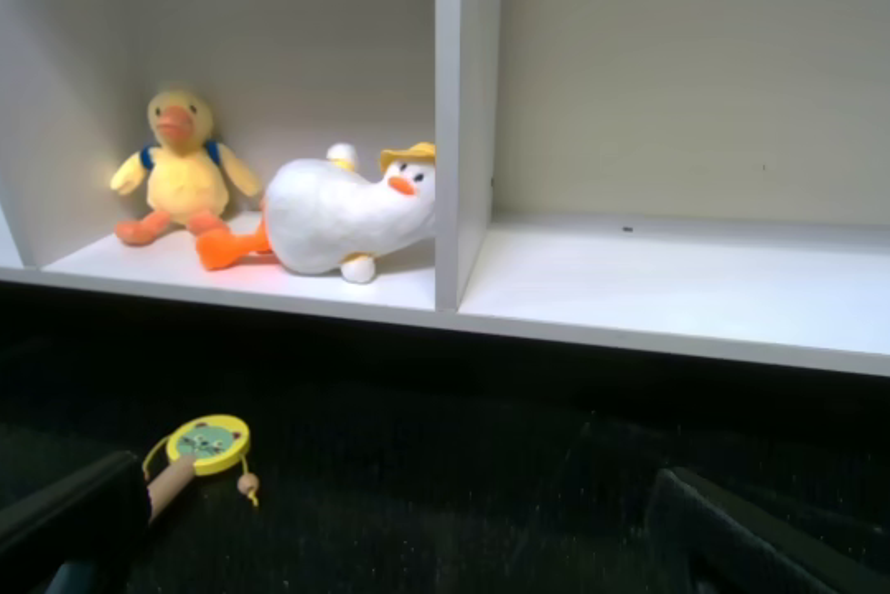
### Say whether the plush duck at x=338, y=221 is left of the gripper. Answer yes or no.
Yes.

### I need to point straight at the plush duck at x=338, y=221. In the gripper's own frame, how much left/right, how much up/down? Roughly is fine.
Left 5cm; down 4cm.

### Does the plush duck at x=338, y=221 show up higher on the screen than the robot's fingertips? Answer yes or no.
Yes.

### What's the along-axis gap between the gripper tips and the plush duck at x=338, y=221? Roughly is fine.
25cm.

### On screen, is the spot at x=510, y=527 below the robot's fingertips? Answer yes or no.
Yes.

